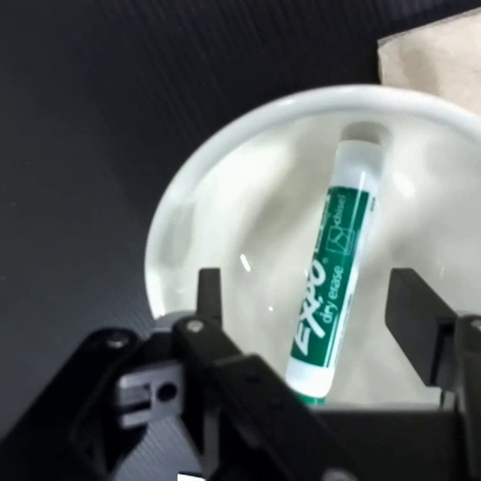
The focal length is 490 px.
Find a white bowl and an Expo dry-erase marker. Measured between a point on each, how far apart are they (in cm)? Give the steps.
White bowl: pixel (470, 220), depth ≈ 17.6 cm
Expo dry-erase marker: pixel (336, 267), depth ≈ 16.6 cm
Offset in the image plane ≈ 5.3 cm
Depth offset = 17.6 − 16.6 = 1.0 cm
Distance = √(offset in the image plane² + depth offset²) = √(5.3² + 1.0²) = 5.4 cm
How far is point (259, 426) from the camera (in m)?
0.08
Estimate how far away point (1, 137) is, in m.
0.21
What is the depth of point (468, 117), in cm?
13.6
